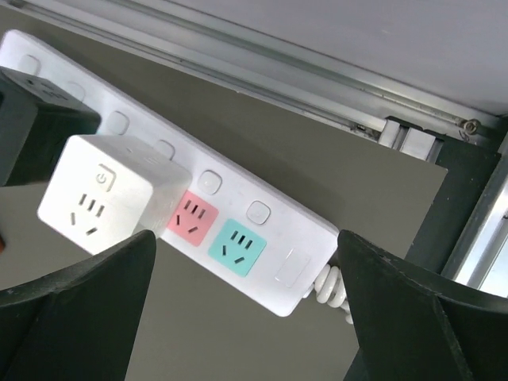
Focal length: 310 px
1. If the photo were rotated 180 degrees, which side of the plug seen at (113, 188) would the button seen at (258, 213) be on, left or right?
Left
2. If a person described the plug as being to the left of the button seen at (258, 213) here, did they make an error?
No
